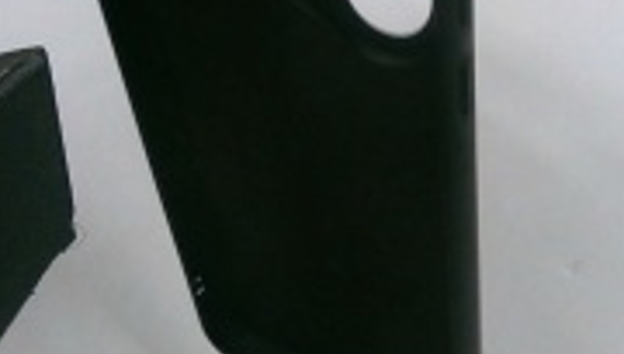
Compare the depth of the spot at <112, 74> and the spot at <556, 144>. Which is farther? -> the spot at <112, 74>
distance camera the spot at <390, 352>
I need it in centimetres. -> about 16.7 cm
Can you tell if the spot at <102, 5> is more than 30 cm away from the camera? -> no
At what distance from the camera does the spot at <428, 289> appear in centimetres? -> about 14.9 cm
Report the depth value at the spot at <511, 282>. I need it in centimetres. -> about 25.3 cm
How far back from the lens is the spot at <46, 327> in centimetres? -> about 27.9 cm
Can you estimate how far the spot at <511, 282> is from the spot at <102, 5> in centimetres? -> about 16.3 cm
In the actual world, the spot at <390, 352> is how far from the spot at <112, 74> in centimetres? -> about 24.9 cm
